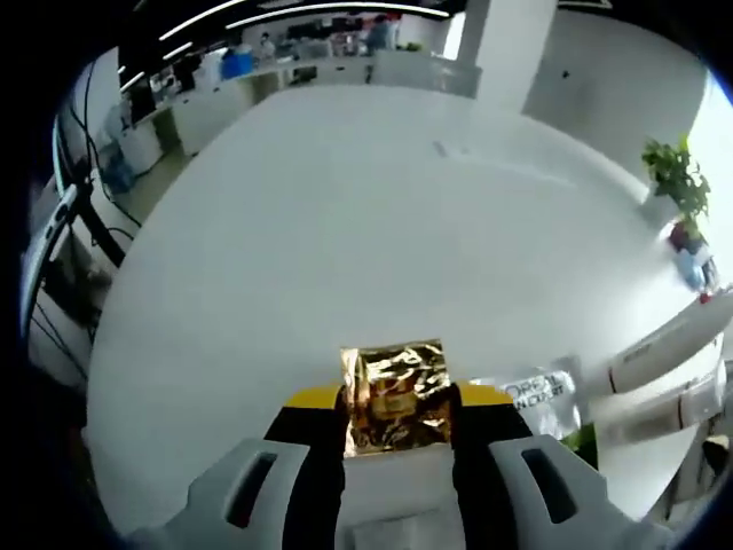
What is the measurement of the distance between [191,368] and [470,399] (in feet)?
0.603

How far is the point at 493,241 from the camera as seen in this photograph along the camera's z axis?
8.85 inches

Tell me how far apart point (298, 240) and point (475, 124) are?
20.04 inches

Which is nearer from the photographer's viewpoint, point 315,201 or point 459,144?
point 315,201

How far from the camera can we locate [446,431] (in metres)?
0.110

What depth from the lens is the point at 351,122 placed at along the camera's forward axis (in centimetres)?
37.8

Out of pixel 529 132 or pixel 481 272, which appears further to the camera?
pixel 529 132

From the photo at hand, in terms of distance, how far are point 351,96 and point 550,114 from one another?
268.4cm

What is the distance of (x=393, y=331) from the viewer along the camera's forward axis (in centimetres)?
16.3

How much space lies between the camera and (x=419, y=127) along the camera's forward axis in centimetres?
38.8

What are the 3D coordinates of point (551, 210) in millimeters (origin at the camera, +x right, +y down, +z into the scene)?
(233, -102, 281)

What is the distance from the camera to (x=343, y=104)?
1.483 feet

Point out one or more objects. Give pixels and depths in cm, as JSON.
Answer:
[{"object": "gold sachet", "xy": [396, 395], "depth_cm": 12.2}]

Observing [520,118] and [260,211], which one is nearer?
[260,211]

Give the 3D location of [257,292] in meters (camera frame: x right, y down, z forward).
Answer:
(-0.103, 0.009, 0.169)

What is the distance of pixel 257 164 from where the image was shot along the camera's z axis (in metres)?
0.277

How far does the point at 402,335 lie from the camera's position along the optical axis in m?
0.162

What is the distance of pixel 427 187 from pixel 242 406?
10.92 inches
